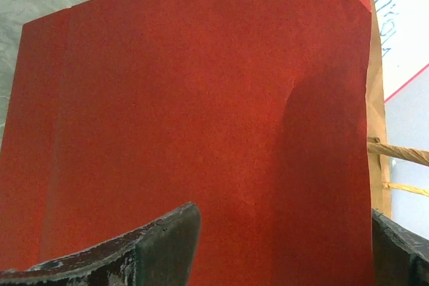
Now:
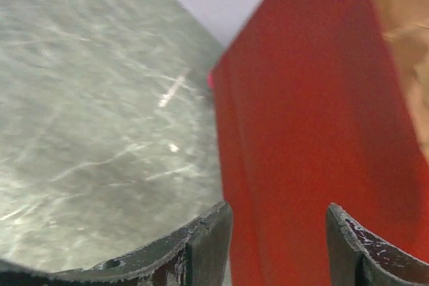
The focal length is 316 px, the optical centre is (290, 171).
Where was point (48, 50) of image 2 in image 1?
out of view
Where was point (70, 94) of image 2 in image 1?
out of view
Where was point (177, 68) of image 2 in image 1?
out of view
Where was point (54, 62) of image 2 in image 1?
out of view
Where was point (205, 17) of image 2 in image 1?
out of view
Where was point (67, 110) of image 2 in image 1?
out of view
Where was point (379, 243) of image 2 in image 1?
on the gripper
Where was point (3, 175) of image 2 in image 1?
out of view
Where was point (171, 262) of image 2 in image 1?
on the gripper
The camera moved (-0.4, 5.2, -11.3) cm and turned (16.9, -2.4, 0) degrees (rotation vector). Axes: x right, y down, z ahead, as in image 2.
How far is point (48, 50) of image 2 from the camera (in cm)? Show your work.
Match in image 1: out of view, so can't triangulate
Estimated depth ≈ 36.6 cm
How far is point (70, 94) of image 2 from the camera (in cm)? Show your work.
Match in image 1: out of view, so can't triangulate
Estimated depth ≈ 37.1 cm
